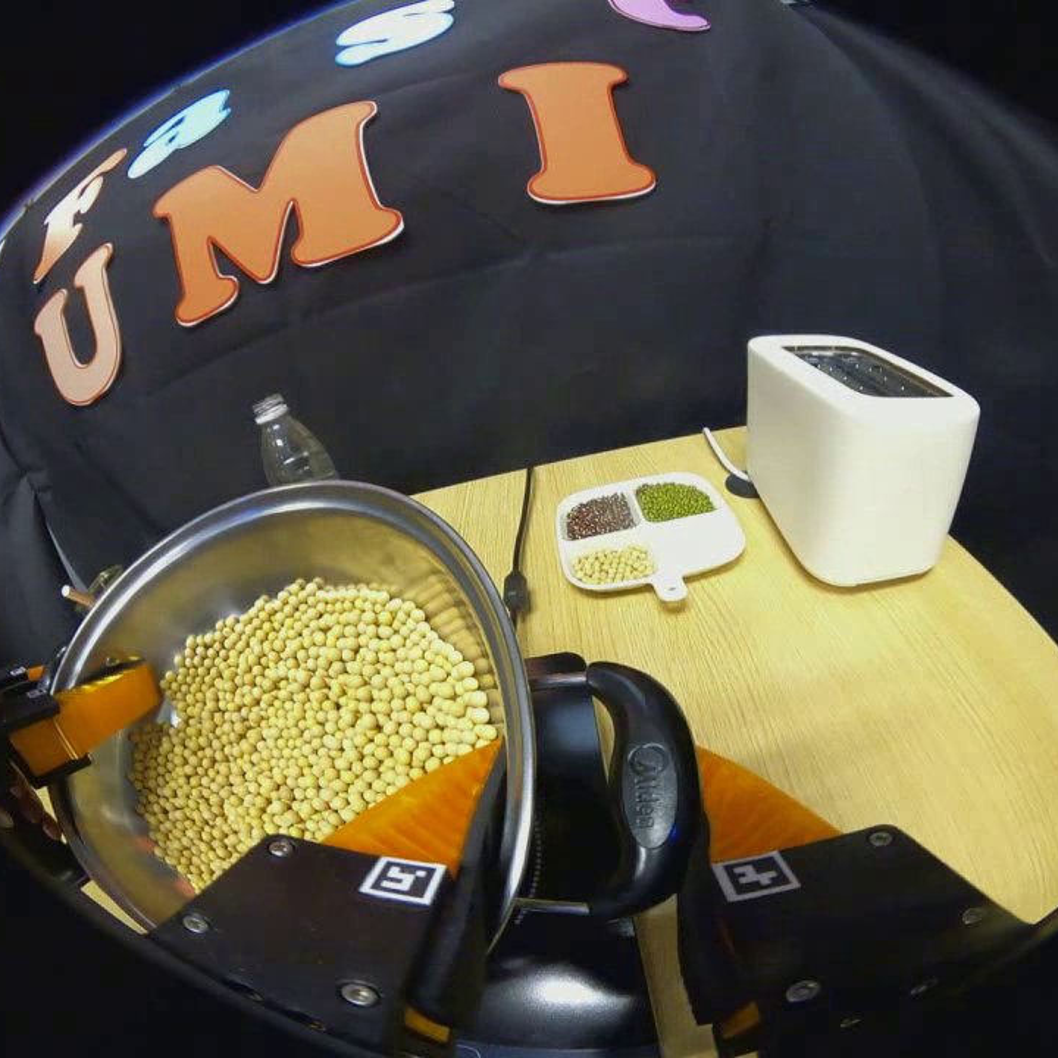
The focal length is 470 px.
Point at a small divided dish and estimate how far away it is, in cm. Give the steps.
Location: (697, 541)
Edges: (559, 555), (740, 526)
Apparent size = sqrt((740 - 559)**2 + (555 - 526)**2) = 183 px
True size ~ 15.0 cm
Distance = focal length * true size / apparent size = 470 * 15.0 / 183 = 38.5 cm
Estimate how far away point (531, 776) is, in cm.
9.8
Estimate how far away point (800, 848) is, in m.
0.063
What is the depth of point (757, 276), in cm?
49.0
